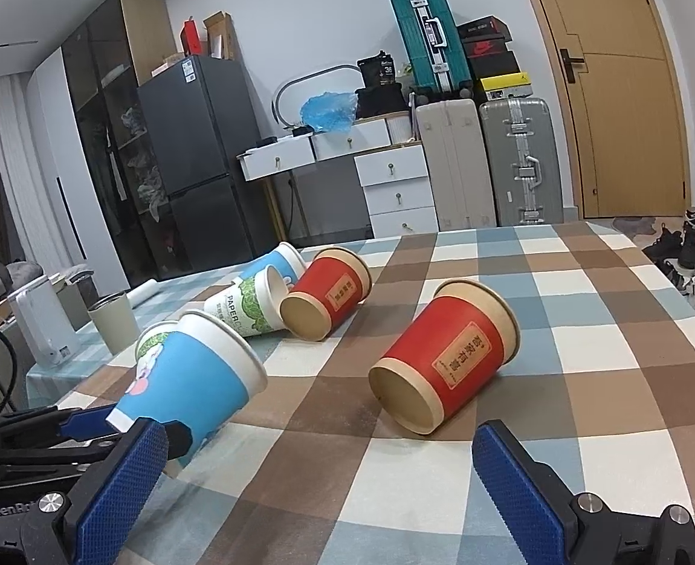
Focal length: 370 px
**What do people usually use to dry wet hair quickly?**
A hair dryer

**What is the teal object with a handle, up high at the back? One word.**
Suitcase

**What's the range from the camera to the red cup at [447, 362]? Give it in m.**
around 0.21 meters

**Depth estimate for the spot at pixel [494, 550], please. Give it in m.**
around 0.14 meters

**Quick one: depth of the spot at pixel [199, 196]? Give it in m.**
around 2.40 meters

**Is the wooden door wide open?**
No, it's closed.

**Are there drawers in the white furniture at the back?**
Yes, the white furniture has several drawers.

